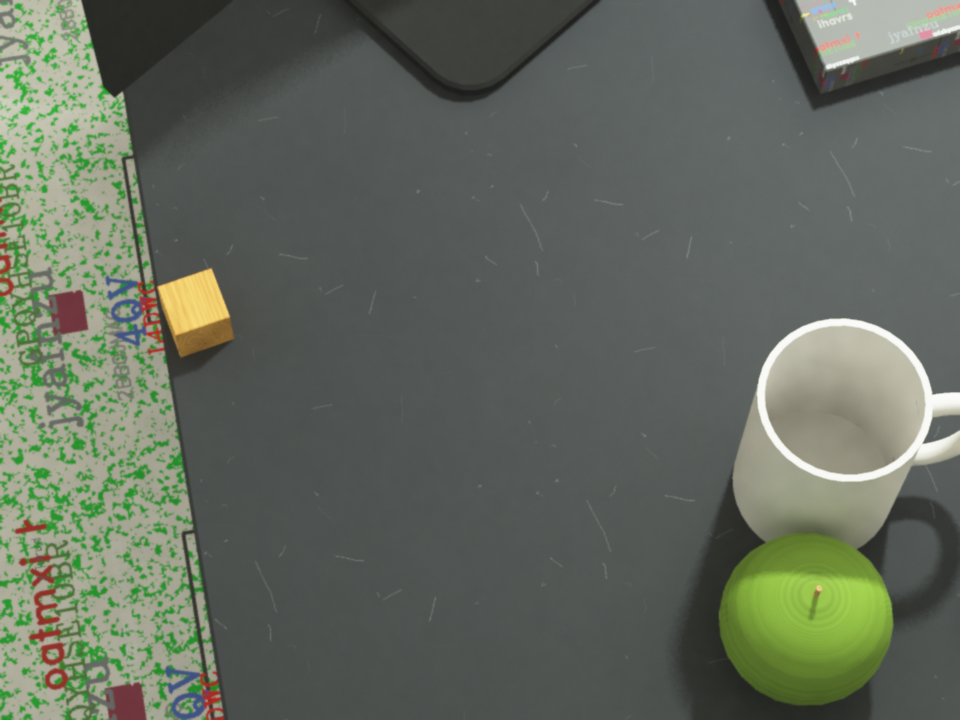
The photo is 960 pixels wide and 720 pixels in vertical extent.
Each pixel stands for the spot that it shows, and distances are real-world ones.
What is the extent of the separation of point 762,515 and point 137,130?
382 millimetres

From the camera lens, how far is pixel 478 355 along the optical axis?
128.1 cm

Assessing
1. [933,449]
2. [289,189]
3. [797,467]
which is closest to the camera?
[797,467]

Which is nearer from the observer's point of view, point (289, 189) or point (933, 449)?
point (933, 449)

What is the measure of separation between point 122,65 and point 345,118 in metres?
0.171

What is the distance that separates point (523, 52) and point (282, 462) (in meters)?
0.255

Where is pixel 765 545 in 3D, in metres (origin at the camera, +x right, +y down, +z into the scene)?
(0.132, 0.086, 1.187)

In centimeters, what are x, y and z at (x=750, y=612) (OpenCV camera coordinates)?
(12.3, 11.5, 116.4)

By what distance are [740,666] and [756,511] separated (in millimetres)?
84

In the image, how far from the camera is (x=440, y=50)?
133.6cm

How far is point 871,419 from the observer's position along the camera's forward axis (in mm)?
1245

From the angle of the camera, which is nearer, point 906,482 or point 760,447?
point 760,447

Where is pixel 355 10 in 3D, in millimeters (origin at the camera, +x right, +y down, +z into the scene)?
(-66, -184, 1353)

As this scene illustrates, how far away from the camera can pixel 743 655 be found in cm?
117.1

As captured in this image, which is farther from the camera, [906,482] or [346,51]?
[346,51]

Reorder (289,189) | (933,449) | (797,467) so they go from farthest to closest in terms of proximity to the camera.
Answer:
(289,189), (933,449), (797,467)

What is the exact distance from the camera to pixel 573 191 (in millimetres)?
1317

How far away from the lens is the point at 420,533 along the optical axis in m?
1.244

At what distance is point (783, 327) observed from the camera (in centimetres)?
128.8

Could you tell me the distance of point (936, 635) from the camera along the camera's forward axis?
1.227 metres

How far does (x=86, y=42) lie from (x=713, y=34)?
931 mm

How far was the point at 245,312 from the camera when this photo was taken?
1288mm

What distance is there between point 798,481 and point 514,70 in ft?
0.986
